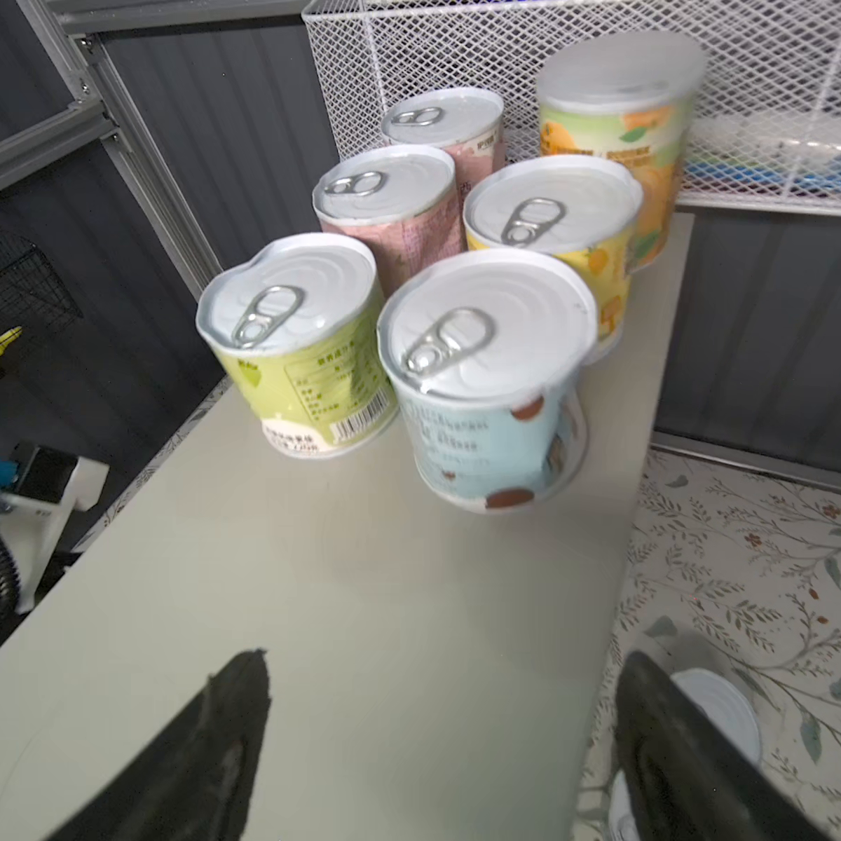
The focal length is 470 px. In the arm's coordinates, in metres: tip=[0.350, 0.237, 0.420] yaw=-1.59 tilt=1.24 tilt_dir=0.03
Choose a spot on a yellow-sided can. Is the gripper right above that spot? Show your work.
Yellow-sided can: pixel (558, 205)
Going straight down, the gripper lands at: (468, 746)
Gap right in the image ≈ 0.053 m
Gap up in the image ≈ 0.166 m
Image right, in the arm's axes = (cos(yaw), sin(yaw)) = (cos(-1.59), sin(-1.59)) = (-0.019, -1.000)
Image up, in the arm's axes = (-sin(yaw), cos(yaw)) = (1.000, -0.019)
Move = gap right × image right + gap up × image up = 0.053 × (-0.019, -1.000) + 0.166 × (1.000, -0.019) = (0.165, -0.056) m
Goal = tip + move = (0.350, 0.237) + (0.165, -0.056) = (0.515, 0.181) m
Length of the move = √(0.165² + (-0.056)²) = 0.174 m
Lined up (within 0.02 m)? 0.174 ≥ 0.02, so no
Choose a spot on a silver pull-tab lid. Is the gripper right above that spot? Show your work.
Silver pull-tab lid: pixel (254, 325)
Going straight down, the gripper lands at: (468, 746)
Gap right in the image ≈ -0.071 m
Gap up in the image ≈ 0.121 m
Image right, in the arm's axes = (cos(yaw), sin(yaw)) = (cos(-1.59), sin(-1.59)) = (-0.019, -1.000)
Image up, in the arm's axes = (-sin(yaw), cos(yaw)) = (1.000, -0.019)
Move = gap right × image right + gap up × image up = -0.071 × (-0.019, -1.000) + 0.121 × (1.000, -0.019) = (0.122, 0.069) m
Goal = tip + move = (0.350, 0.237) + (0.122, 0.069) = (0.472, 0.306) m
Length of the move = √(0.122² + 0.069²) = 0.140 m
Lined up (within 0.02 m)? 0.140 ≥ 0.02, so no
